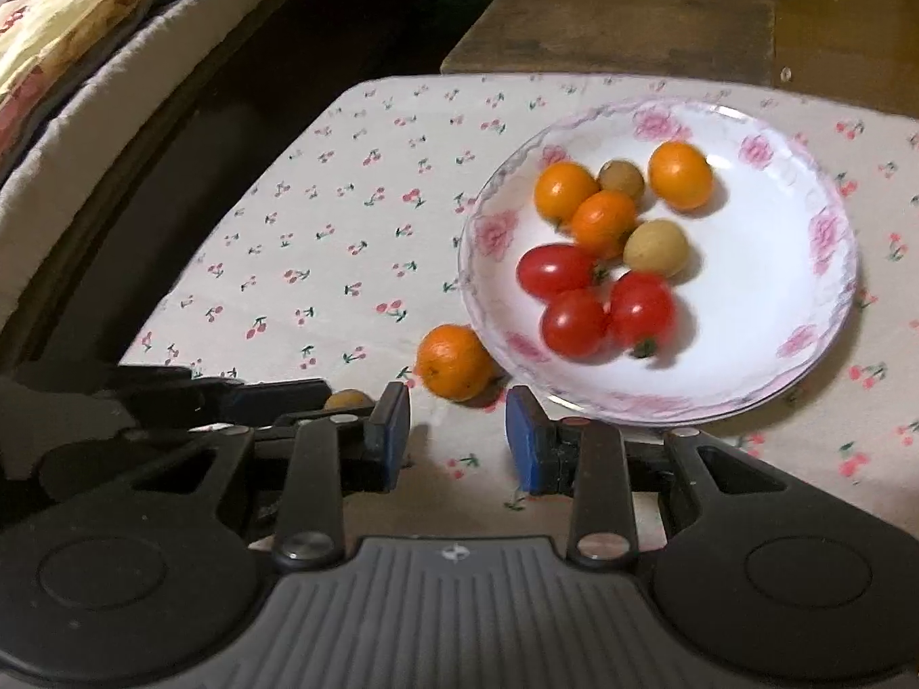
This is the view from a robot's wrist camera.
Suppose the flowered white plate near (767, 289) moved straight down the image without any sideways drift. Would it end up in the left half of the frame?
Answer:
No
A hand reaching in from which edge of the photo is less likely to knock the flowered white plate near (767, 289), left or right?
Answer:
Left
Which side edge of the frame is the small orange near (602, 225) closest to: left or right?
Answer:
Right
